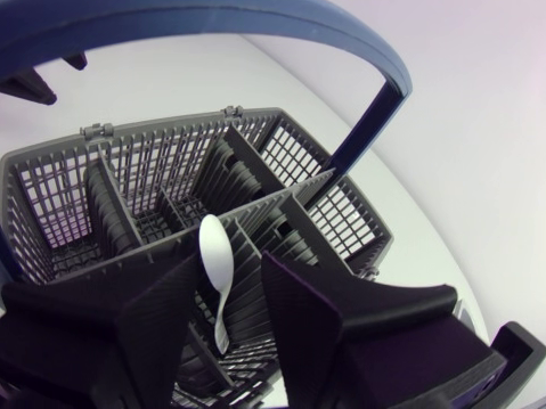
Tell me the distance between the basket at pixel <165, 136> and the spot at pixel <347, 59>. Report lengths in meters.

0.578 meters

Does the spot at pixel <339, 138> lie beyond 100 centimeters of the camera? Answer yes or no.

No

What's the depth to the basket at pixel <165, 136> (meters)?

0.164 meters

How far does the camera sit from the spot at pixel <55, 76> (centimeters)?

25.6 centimeters

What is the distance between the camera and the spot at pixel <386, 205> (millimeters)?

469 millimeters

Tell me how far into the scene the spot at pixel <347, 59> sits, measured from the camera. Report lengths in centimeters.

56.7 centimeters

